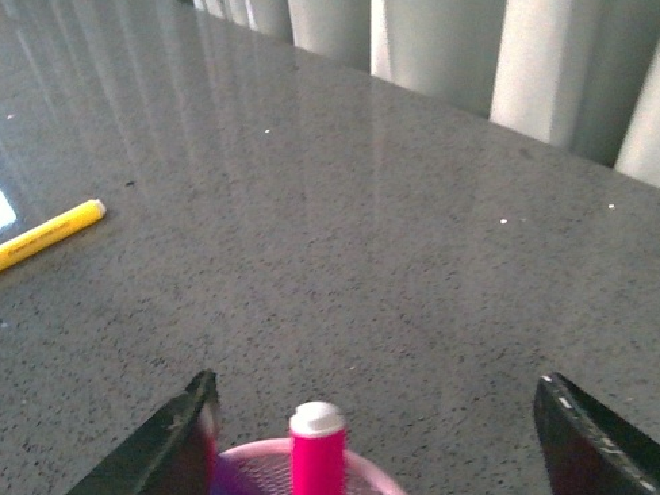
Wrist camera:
How far into the scene is the spot at pixel (185, 211), counting from the camera?
Options: 42.7 cm | 19.4 cm | 28.8 cm | 13.1 cm
Answer: 42.7 cm
Where along the depth axis is the spot at pixel (482, 72), counting from the camera?
Options: 25.8 cm | 6.3 cm | 12.8 cm | 52.1 cm
Answer: 52.1 cm
Distance from camera to the spot at pixel (87, 422): does it exceed 17 cm?
Options: No | Yes
Answer: Yes
Between the spot at pixel (432, 153) and the spot at pixel (499, 417), what's the distance?
Options: 8.9 cm | 15.1 cm | 43.1 cm | 25.5 cm
Answer: 25.5 cm
Guess how far the spot at pixel (432, 153) is from the lens.
Options: 92.1 cm | 46.4 cm
Answer: 46.4 cm
Please report the distance between the lens and the spot at pixel (499, 417).
Options: 50.7 cm | 27.0 cm
Answer: 27.0 cm
